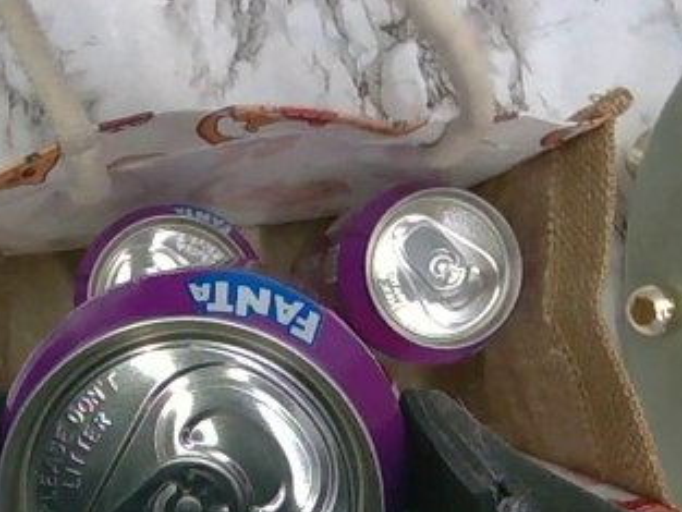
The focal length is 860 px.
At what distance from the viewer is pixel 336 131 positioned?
0.838ft

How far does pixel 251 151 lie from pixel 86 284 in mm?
67

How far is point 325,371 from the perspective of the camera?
0.392 feet

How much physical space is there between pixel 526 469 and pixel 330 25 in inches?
13.14

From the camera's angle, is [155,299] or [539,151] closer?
[155,299]

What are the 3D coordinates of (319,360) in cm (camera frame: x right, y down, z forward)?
(-0.3, 1.5, 12.0)

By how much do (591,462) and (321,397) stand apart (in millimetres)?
192

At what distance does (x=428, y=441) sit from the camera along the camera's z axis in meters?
0.122

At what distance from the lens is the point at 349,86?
410 millimetres

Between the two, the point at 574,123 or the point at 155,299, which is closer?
the point at 155,299

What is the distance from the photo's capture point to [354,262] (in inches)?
11.51

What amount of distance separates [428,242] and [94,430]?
0.190 meters

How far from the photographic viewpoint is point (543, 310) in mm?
286

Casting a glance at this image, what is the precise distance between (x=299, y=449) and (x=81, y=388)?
31 mm

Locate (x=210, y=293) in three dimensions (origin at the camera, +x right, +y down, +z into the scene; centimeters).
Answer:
(-1.9, 0.5, 12.3)

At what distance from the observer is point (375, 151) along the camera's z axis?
0.276m

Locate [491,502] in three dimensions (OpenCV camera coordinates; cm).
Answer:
(1.6, 2.7, 9.6)

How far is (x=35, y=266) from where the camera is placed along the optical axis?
368 mm

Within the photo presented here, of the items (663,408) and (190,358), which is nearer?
(190,358)

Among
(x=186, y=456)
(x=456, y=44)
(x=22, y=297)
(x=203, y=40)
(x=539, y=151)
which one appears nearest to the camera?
(x=186, y=456)

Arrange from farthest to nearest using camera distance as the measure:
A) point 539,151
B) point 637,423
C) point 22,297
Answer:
point 22,297 → point 539,151 → point 637,423

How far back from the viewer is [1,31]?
14.83 inches
